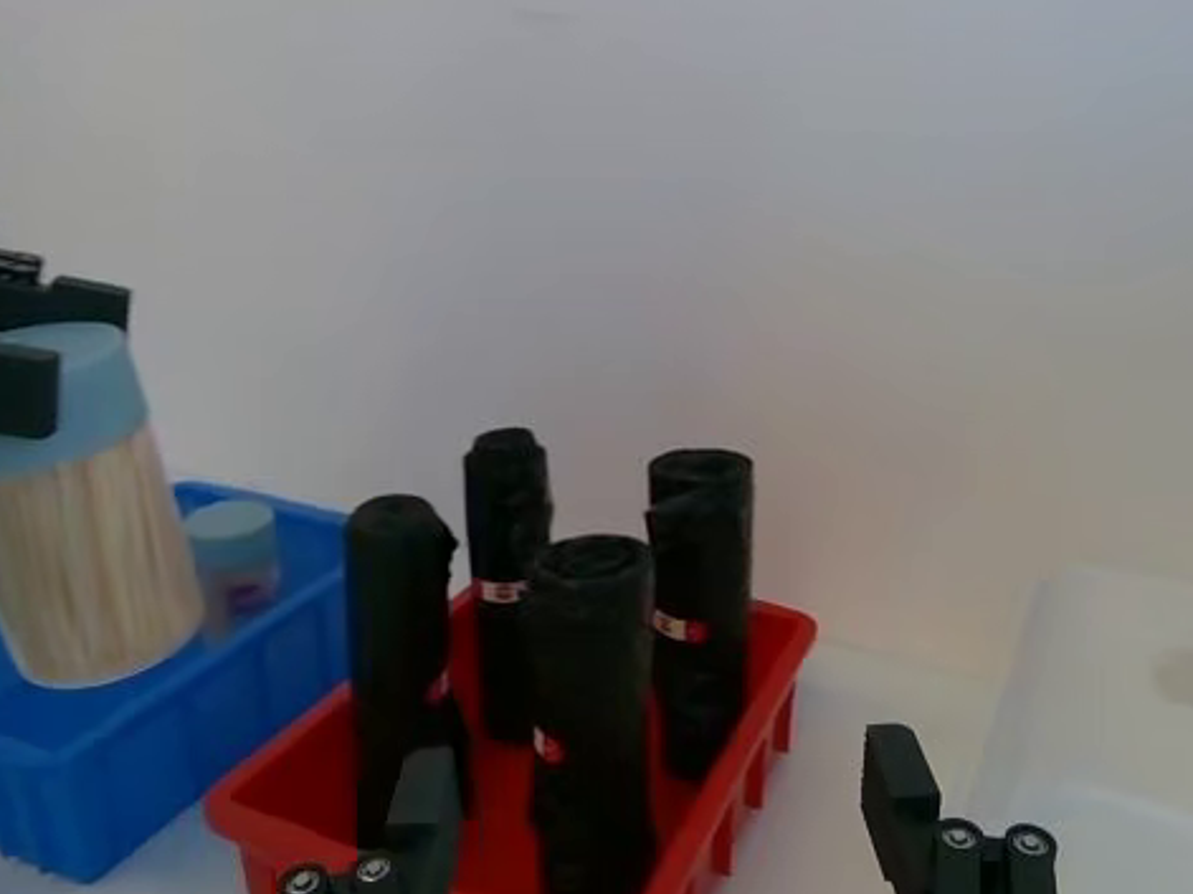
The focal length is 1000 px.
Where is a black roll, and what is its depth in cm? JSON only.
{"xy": [700, 520], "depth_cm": 42.3}
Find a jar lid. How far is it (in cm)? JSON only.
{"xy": [231, 533], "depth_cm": 54.4}
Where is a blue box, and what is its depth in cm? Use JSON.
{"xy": [64, 778], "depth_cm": 39.1}
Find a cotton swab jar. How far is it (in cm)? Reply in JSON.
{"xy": [64, 520], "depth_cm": 22.7}
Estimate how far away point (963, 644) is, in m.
0.576
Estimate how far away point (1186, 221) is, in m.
0.456
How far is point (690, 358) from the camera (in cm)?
58.9
